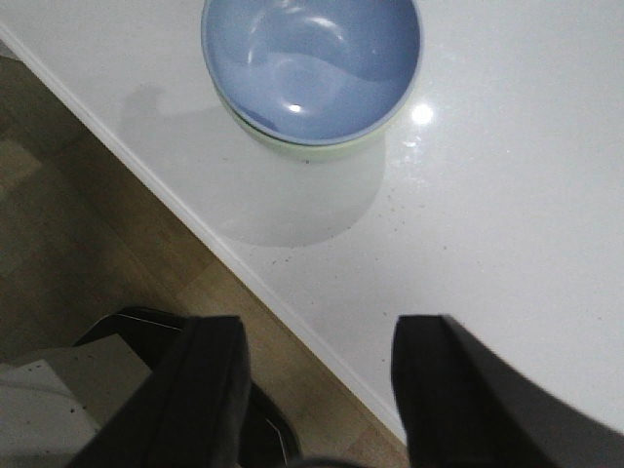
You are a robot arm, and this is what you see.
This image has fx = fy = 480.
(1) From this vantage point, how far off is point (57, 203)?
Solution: Roughly 1.302 m
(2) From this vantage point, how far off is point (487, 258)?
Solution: Roughly 0.329 m
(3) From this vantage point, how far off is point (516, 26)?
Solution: Roughly 0.390 m
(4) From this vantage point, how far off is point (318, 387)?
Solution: Roughly 1.069 m
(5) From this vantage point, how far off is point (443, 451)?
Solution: Roughly 0.075 m
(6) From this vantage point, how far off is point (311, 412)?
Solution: Roughly 1.052 m
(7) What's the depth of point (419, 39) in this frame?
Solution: Roughly 0.302 m
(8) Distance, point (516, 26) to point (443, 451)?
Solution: Roughly 0.398 m
